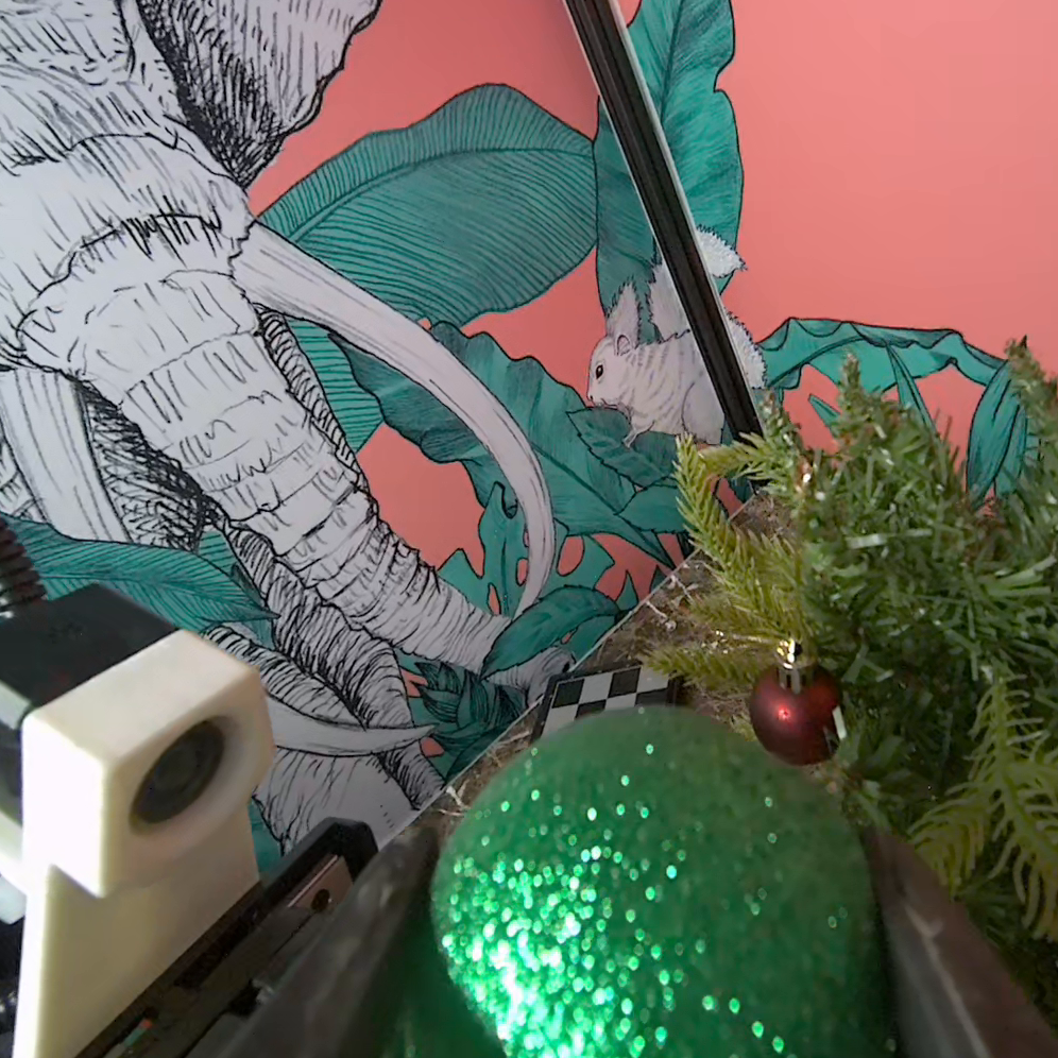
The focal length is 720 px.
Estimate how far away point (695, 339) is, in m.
0.86
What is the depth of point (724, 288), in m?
0.81
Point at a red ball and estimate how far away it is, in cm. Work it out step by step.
Pixel: (787, 715)
Endpoints: (751, 722), (836, 712)
Apparent span = sqrt((836 - 751)^2 + (722 - 712)^2) = 86 px
Physical span: about 2.4 cm
Depth = focal length * physical span / apparent span = 720 * 2.4 / 86 = 20.1 cm
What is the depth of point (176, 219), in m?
0.55
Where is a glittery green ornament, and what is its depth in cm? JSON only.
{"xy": [660, 941], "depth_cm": 6.6}
